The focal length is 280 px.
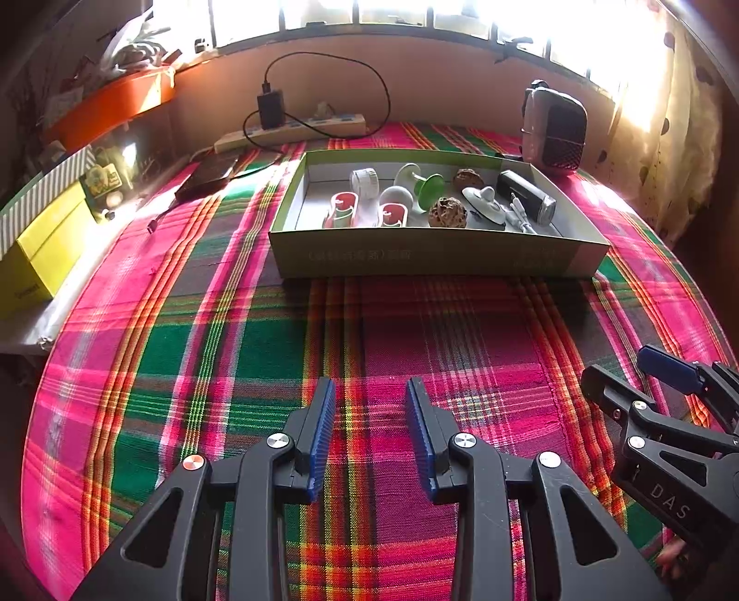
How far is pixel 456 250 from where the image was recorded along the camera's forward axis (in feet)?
0.522

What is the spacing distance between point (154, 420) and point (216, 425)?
42mm

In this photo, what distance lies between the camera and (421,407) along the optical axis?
0.096 metres

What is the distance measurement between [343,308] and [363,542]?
0.120 metres

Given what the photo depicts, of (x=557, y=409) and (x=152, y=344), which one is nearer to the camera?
(x=557, y=409)

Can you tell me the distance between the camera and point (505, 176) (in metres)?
0.233

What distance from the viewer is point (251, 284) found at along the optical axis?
0.174 metres

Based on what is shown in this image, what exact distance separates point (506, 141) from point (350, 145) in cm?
32.3

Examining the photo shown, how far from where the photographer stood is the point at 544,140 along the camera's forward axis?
0.911 ft

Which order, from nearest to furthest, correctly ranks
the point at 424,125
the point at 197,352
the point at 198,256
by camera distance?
the point at 197,352 < the point at 198,256 < the point at 424,125

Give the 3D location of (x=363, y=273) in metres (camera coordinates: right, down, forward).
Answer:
(-0.003, -0.024, 0.173)

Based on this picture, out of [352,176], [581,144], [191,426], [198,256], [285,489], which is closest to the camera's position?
[285,489]

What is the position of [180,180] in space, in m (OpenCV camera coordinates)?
(-0.281, -0.198, 0.323)

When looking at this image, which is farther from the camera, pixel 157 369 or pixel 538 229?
pixel 538 229

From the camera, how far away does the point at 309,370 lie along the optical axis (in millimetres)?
136

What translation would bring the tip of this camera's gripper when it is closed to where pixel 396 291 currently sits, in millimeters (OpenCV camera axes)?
(16, -48, 38)

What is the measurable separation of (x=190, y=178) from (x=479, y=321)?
1.241 feet

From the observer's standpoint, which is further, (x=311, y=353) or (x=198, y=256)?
(x=198, y=256)

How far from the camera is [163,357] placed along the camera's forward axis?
0.139m

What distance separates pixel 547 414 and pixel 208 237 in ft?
0.910

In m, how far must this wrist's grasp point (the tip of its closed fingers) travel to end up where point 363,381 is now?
0.004

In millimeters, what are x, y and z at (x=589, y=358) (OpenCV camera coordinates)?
(135, 27, 136)

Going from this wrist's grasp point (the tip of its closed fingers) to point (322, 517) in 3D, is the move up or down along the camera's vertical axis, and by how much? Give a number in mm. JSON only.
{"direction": "down", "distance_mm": 47}

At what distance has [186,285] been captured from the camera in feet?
0.582

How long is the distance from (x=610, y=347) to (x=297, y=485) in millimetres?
197

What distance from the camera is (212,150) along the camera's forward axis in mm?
403

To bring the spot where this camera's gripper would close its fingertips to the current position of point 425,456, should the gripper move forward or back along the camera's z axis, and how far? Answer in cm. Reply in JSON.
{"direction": "back", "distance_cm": 5.5}
